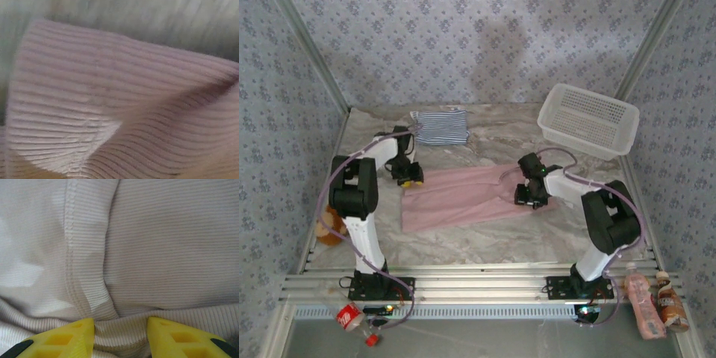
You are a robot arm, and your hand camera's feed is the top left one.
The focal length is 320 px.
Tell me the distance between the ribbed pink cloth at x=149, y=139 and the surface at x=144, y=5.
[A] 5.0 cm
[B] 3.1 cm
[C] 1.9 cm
[B]

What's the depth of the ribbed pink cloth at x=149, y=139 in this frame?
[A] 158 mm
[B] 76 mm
[B]

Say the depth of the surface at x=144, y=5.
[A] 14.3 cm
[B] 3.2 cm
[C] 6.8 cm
[C]

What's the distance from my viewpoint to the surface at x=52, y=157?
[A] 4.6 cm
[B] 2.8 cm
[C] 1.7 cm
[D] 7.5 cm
[D]

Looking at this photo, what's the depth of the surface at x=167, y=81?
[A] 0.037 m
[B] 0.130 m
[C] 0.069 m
[C]

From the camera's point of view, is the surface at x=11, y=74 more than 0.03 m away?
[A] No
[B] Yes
[B]

